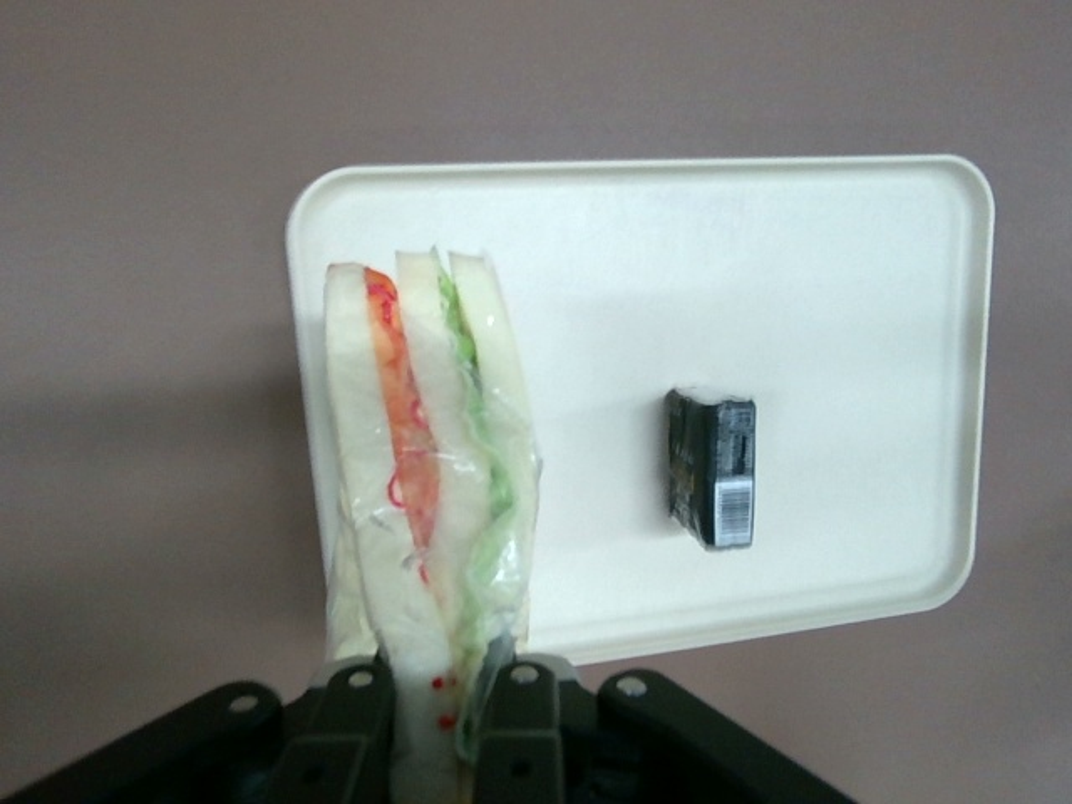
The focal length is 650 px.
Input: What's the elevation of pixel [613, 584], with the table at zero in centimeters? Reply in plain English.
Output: Its height is 0.0cm.
